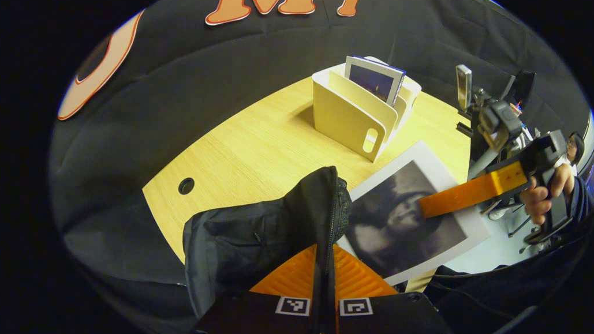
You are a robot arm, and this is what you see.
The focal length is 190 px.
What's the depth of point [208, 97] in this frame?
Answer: 47.8 cm.
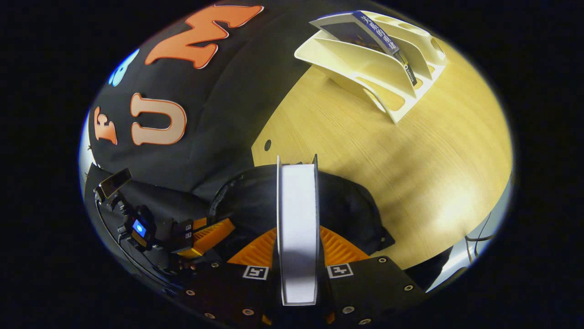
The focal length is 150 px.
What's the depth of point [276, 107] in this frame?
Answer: 64.8 cm.
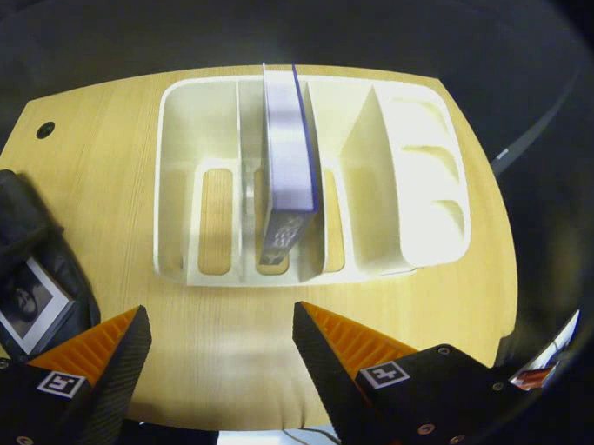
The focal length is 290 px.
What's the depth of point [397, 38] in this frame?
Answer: 40.2 cm.
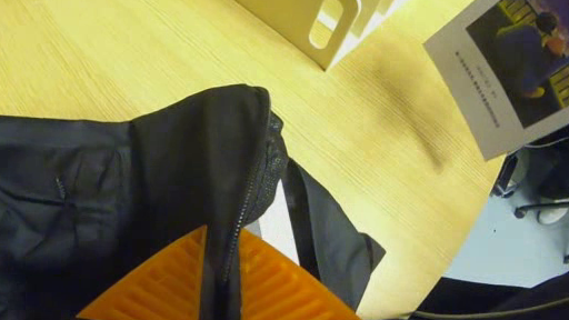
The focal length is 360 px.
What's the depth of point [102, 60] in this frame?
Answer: 37.4 cm.
